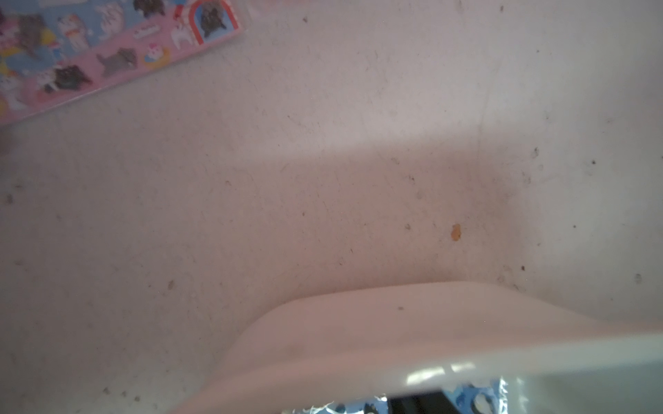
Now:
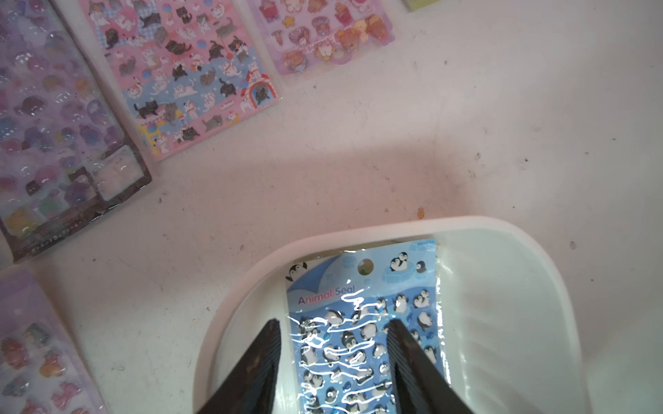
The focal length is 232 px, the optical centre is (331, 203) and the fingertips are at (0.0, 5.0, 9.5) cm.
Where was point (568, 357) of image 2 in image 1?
out of view
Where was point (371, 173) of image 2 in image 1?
[389, 168]
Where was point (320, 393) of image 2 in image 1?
out of view
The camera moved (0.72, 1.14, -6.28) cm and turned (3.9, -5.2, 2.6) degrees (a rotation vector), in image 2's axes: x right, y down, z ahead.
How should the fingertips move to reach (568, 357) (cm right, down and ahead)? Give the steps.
Same point in image 1: out of view, so can't triangulate
Depth ≈ 11.8 cm
Right of the camera ≈ 12.1 cm
Down from the camera ≈ 7.4 cm
Offset = (right, down, depth) - fingertips = (12.1, 7.4, 11.8) - (0.0, 5.0, 9.5) = (12.1, 2.4, 2.3) cm
Between the fingers? no
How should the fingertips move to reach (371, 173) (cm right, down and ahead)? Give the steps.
Same point in image 1: (389, 168)
Lens distortion: small
Without the rotation = (389, 168) rotated by (-3.9, 5.2, -2.6) degrees = (410, 180)
Parallax in x = 410 - 371 = 39 px
Pixels from centre = 410 - 331 = 79 px
Depth = (focal length · move right - pixels from centre · move ahead) / parallax = (232 · 0.72 - 79 · (-6.28)) / 39 = (167.04 - (-496.12)) / 39 = 663.16 / 39 = 17.0 cm
Right of the camera = (x - centre x) · depth / focal length = (371 - 331) · 17.0 / 232 = 2.9 cm
Down from the camera = (y - centre y) · depth / focal length = (173 - 203) · 17.0 / 232 = -2.2 cm
Offset = (right, down, depth) - fingertips = (2.9, -2.2, 17.0) - (0.0, 5.0, 9.5) = (2.9, -7.2, 7.5) cm
Between the fingers? no
